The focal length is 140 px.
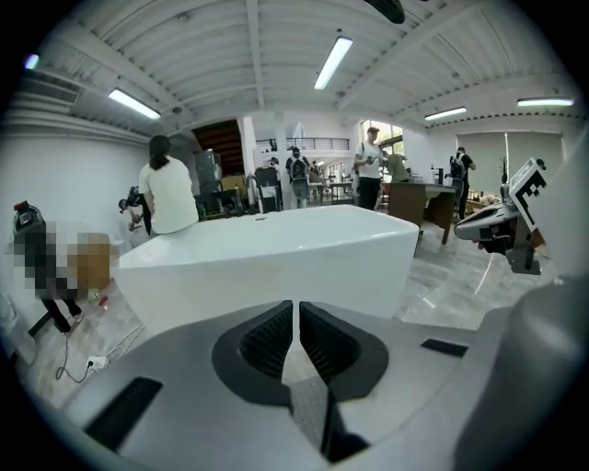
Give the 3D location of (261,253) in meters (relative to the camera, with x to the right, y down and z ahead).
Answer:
(-0.094, 0.055, 0.385)

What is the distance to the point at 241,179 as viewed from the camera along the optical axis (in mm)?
2962

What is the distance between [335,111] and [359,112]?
0.68 metres

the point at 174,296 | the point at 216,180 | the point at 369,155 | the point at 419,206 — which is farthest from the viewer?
the point at 216,180

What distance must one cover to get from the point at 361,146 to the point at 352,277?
2.15 meters

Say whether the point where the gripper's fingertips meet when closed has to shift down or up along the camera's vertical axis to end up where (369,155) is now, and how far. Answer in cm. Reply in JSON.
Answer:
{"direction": "up", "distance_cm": 121.2}

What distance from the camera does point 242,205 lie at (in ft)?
10.43

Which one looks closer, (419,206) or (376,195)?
(419,206)

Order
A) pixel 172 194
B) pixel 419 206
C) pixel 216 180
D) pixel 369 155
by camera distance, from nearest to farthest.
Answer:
pixel 172 194
pixel 419 206
pixel 369 155
pixel 216 180

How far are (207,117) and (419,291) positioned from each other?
4343mm

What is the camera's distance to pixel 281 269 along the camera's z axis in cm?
40.5

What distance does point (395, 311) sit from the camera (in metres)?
0.67

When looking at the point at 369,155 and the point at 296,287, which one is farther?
the point at 369,155

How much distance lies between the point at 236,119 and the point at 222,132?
1.828 ft

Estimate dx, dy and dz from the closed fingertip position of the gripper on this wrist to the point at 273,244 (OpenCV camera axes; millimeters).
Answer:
(-76, -21, 330)

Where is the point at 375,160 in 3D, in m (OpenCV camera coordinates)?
(1.194, -1.103, 1.779)

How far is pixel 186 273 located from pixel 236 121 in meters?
3.92

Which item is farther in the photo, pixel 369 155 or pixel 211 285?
pixel 369 155

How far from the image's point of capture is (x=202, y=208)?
2.91 meters

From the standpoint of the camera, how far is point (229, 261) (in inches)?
14.87

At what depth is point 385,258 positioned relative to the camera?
1.491ft

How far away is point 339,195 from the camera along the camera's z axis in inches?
139.21

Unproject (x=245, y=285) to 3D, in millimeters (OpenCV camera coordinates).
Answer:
(-157, 163, 410)

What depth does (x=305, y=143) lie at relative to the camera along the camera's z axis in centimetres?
600.1

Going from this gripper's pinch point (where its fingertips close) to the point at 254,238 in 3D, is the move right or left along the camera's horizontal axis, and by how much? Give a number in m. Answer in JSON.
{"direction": "left", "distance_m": 0.161}

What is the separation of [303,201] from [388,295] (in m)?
2.35

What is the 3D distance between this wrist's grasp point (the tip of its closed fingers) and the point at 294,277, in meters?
0.32
